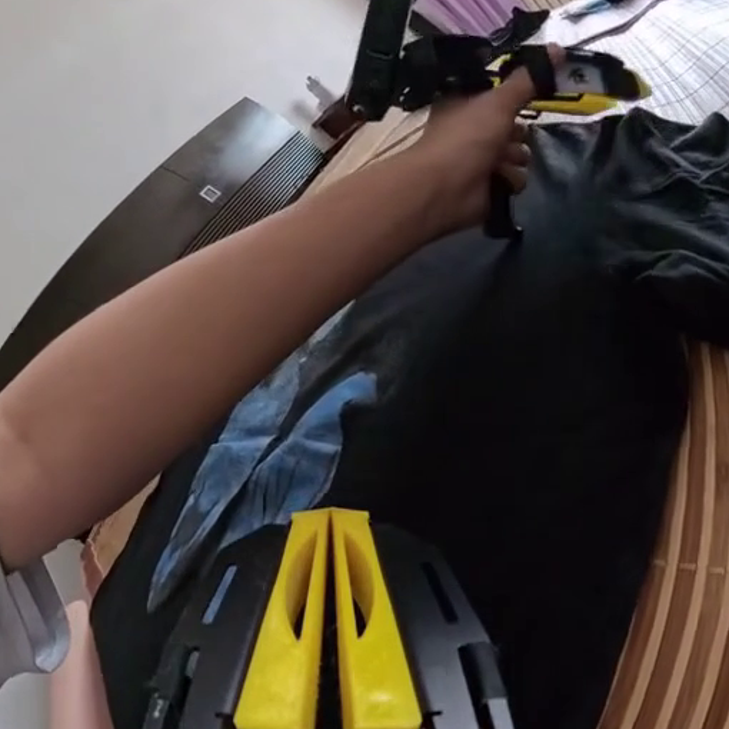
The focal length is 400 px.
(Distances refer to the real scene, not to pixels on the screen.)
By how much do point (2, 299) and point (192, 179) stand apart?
3.636 feet

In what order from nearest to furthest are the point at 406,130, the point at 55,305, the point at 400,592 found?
the point at 400,592
the point at 406,130
the point at 55,305

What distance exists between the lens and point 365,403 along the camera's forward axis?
1.258 feet

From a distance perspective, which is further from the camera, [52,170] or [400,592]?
[52,170]

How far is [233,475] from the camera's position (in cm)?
43.9

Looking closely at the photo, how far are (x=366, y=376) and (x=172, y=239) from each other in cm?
178.9

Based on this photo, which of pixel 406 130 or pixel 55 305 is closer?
pixel 406 130

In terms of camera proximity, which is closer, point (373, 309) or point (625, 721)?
point (625, 721)

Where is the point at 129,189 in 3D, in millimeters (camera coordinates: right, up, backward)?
(-1132, 944, -1769)

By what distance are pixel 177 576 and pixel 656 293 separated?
516 mm

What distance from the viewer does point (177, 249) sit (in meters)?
1.818

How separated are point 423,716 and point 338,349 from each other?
18.16 inches

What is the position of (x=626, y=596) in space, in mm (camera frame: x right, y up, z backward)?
(124, -96, -142)

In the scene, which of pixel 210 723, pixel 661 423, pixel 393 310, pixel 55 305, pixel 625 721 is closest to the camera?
pixel 210 723

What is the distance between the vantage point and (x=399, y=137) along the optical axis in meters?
1.054

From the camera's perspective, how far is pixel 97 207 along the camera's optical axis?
1.662 metres

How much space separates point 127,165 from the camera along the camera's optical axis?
1.788 metres

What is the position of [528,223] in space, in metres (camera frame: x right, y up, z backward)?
(0.162, 0.146, -0.387)

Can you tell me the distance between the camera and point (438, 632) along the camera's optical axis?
0.063 m

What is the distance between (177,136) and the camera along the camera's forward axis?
1974 mm

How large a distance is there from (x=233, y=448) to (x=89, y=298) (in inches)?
61.03

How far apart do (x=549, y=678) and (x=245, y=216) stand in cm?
224.3

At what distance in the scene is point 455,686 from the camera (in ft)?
0.167
